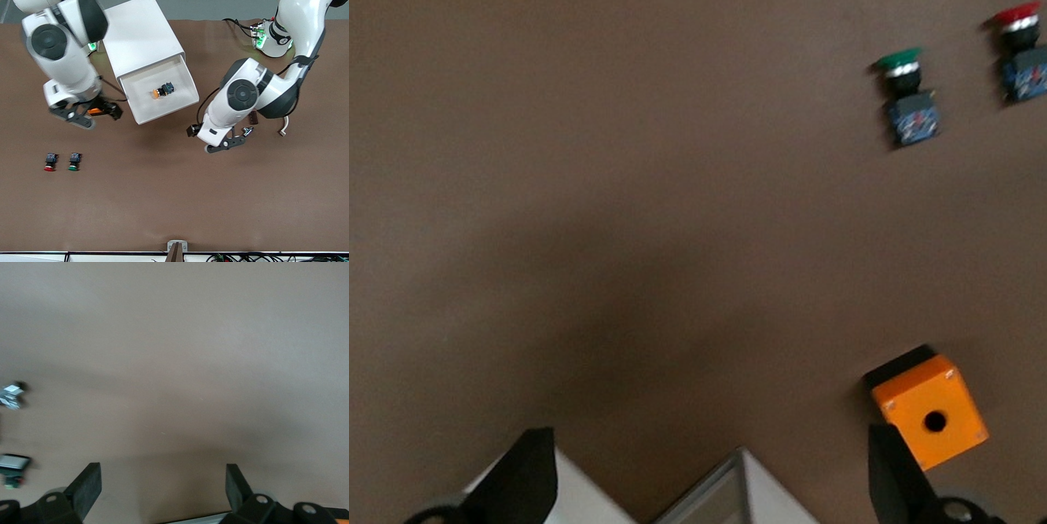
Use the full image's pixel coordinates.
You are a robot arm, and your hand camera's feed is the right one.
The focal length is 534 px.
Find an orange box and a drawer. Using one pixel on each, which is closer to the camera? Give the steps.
Orange box: pixel (930, 407), depth ≈ 47.0 cm
Drawer: pixel (760, 521), depth ≈ 42.6 cm
Comparison: 42.6 < 47.0
Closer: drawer
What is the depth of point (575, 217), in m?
0.490
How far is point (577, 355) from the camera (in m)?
0.511
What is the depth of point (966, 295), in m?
0.520
